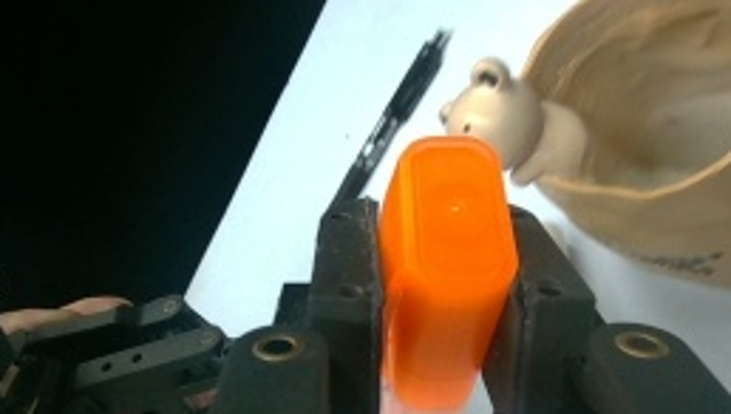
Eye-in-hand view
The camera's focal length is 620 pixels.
<question>I need to know which is nearer the camera, the surface at 134,338 or the surface at 250,313.
A. the surface at 134,338
B. the surface at 250,313</question>
<answer>A</answer>
<question>Tell me how far into the scene the surface at 157,177 sits, measured from the camera.
A. 22.5 inches
B. 87.2 inches
C. 11.5 inches
D. 44.3 inches</question>
<answer>D</answer>
<question>Does the surface at 304,154 appear deeper in the image than the surface at 52,273?
A. Yes
B. No</question>
<answer>B</answer>
<question>Distance of the surface at 239,117 from the lens?
A. 45.5 inches
B. 30.4 inches</question>
<answer>A</answer>
